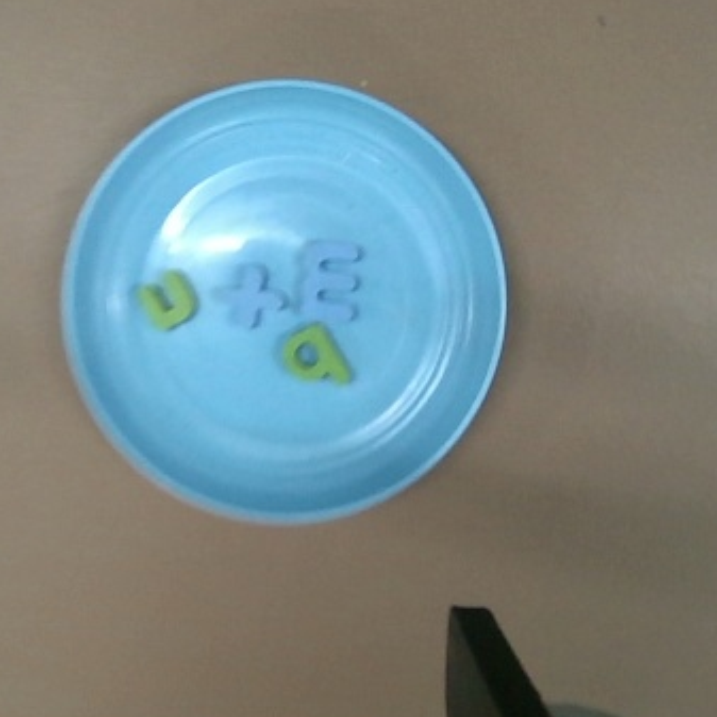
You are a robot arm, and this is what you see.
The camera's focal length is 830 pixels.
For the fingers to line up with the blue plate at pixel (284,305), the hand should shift 2 cm to the right.
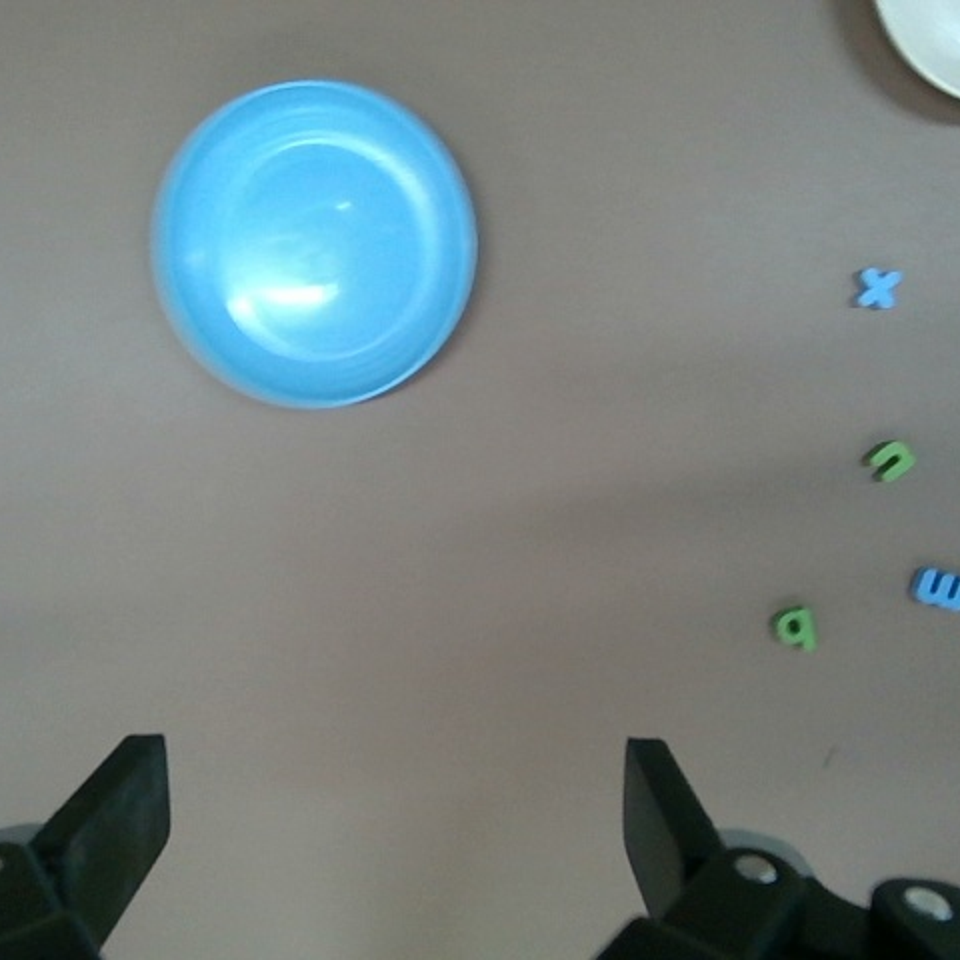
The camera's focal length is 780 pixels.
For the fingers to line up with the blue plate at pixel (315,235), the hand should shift 7 cm to the left.
